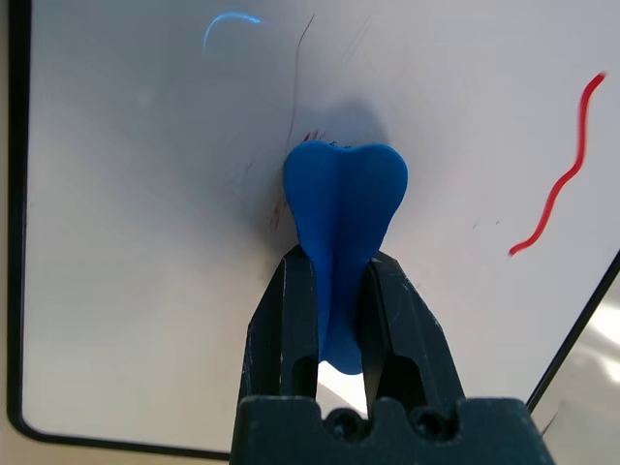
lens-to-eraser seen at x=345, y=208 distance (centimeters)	11
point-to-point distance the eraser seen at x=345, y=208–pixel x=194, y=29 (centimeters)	6
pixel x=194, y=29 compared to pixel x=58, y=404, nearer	pixel x=194, y=29
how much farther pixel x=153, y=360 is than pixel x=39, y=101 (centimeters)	3
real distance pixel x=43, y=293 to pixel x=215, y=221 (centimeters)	6
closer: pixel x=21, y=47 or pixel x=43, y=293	pixel x=21, y=47
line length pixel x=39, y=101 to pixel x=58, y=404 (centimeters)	11
